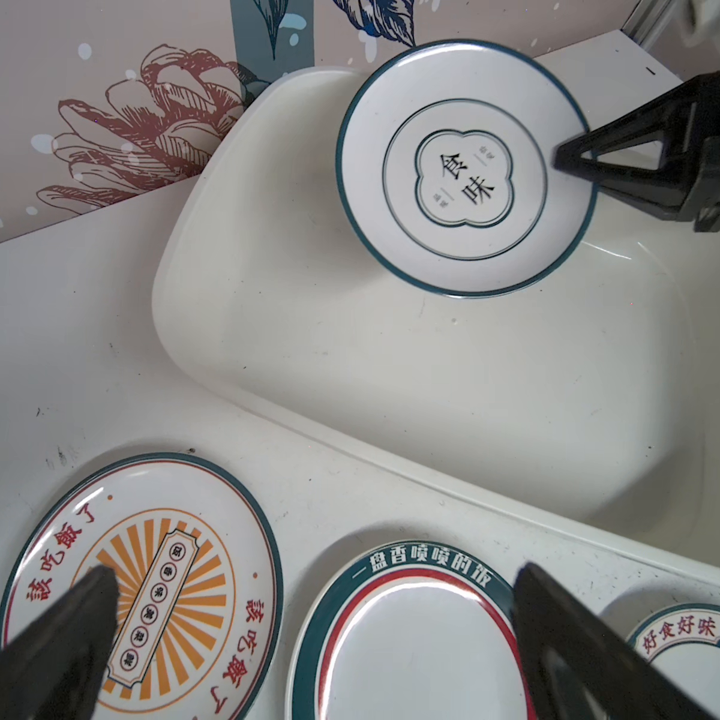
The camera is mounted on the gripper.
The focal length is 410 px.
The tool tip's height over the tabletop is 8.8 in.
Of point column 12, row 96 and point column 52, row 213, point column 12, row 96 is higher.
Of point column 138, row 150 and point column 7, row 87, point column 7, row 87 is higher.
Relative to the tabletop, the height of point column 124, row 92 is 3.2 in.
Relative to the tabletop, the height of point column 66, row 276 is 0.0 in.
